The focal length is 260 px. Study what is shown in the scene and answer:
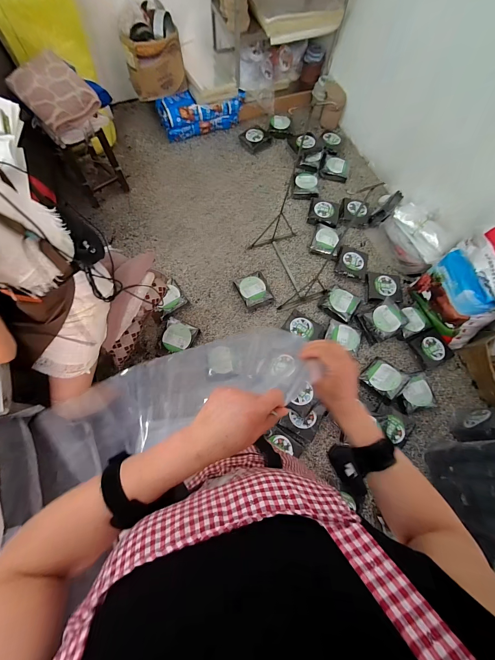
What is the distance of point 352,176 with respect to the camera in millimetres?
1919

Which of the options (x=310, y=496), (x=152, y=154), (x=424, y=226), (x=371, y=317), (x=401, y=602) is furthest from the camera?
(x=152, y=154)

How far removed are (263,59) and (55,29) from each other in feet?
4.126

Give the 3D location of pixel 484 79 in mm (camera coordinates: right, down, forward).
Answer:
(1252, -1324, 1400)

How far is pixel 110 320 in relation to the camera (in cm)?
94.6

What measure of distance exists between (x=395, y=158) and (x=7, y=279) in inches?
91.90

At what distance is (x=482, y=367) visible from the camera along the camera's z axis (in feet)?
4.645

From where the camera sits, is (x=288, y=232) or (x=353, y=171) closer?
(x=288, y=232)

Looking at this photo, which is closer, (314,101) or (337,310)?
(337,310)

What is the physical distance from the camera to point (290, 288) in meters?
1.619

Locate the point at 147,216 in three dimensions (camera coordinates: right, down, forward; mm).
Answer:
(-648, -741, 1720)

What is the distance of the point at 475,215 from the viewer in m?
1.460

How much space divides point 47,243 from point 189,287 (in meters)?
0.934

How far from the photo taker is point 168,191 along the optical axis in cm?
180.6

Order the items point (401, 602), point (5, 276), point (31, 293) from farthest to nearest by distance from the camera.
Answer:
point (31, 293) → point (5, 276) → point (401, 602)

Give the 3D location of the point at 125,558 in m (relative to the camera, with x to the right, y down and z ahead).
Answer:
(-0.102, 0.191, 0.221)

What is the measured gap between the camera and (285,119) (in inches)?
75.68

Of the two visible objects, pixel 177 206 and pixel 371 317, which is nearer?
pixel 371 317

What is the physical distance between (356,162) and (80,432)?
7.794ft

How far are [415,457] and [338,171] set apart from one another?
1.869 metres

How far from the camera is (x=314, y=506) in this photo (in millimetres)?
238

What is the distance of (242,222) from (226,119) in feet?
2.842

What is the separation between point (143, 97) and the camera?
1.818 metres
